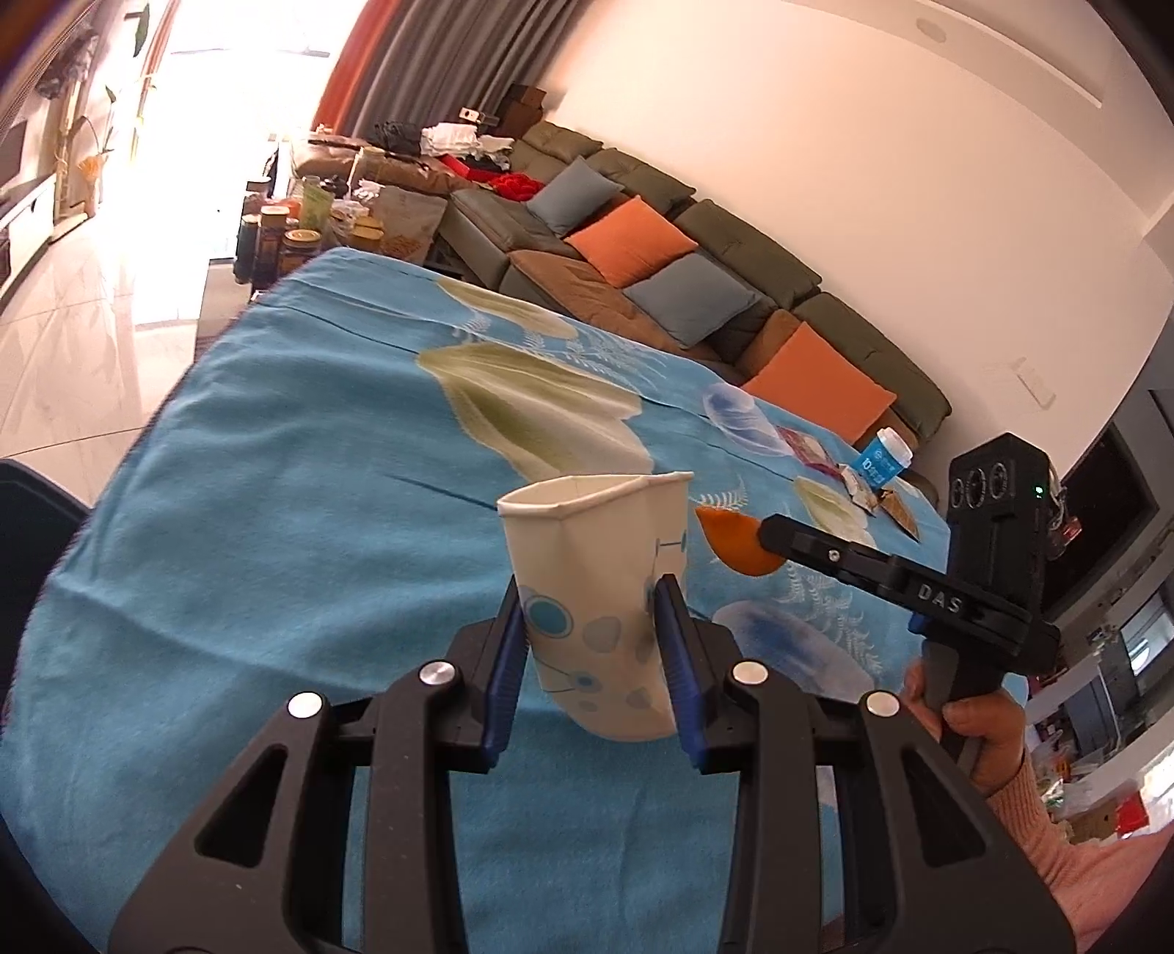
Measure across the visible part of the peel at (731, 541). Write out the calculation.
Actual size ≈ 2.7 cm
Edges: (714, 553), (760, 522)
Size in the image = sqrt((760 - 714)^2 + (553 - 522)^2) = 55 px
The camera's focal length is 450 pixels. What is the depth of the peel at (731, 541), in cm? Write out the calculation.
Depth = focal length * actual size / size in the image = 450 * 2.7 / 55 = 22.1 cm
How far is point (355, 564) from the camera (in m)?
0.144
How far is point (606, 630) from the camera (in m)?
0.099
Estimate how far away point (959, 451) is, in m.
1.331
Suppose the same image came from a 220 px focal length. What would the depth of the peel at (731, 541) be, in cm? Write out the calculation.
Depth = focal length * actual size / size in the image = 220 * 2.7 / 55 = 10.8 cm
